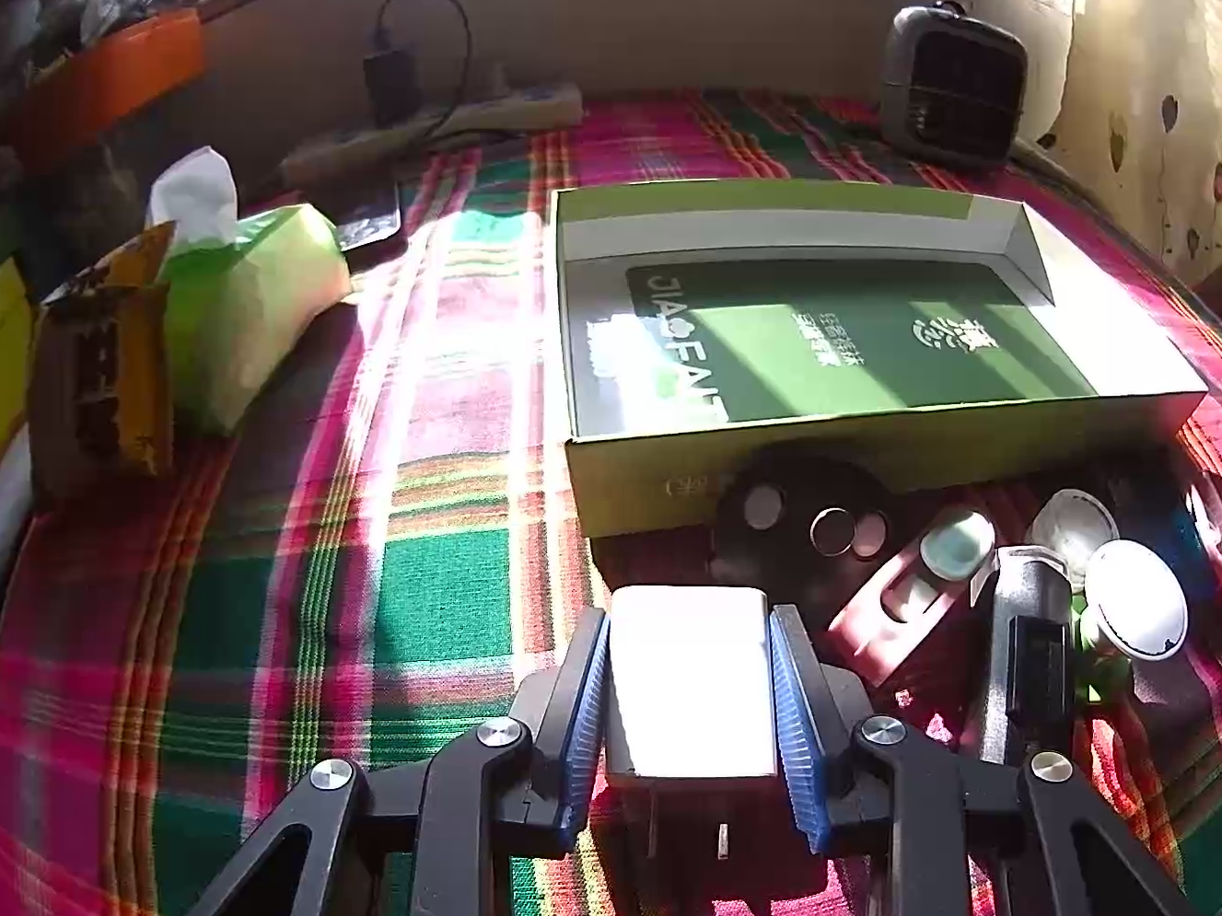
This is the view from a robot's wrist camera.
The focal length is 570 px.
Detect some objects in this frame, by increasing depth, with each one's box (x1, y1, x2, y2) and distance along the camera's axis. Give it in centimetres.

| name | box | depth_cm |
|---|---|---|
| black round object | [710, 446, 899, 631] | 12.1 |
| green cardboard box | [550, 180, 1205, 537] | 20.4 |
| black plug adapter | [363, 39, 423, 128] | 31.2 |
| gray portable heater | [880, 1, 1028, 169] | 31.7 |
| white power strip | [280, 83, 582, 190] | 32.6 |

